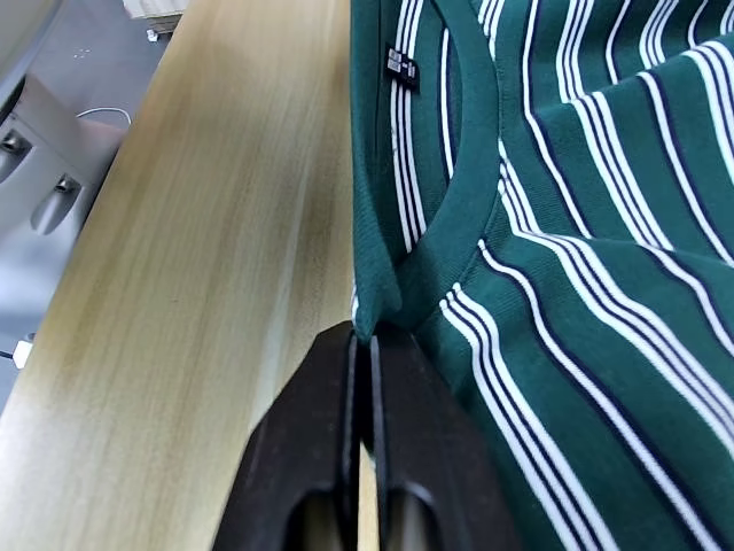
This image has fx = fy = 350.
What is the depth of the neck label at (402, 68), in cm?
14.7
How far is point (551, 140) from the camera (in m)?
0.130
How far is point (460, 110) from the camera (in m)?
0.139
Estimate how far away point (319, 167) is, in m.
0.161
